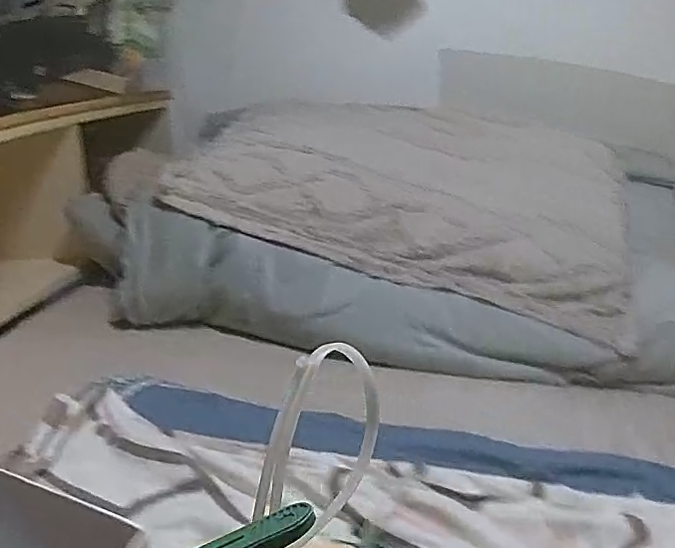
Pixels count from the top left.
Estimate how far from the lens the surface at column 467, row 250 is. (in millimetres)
818 millimetres
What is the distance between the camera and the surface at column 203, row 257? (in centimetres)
81.4 centimetres
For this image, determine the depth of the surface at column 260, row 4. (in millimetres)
1158 millimetres
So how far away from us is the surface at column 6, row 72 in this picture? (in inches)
41.7 inches
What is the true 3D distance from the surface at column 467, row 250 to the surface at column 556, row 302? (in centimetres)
13.6 centimetres
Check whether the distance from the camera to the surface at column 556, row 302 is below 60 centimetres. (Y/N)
N
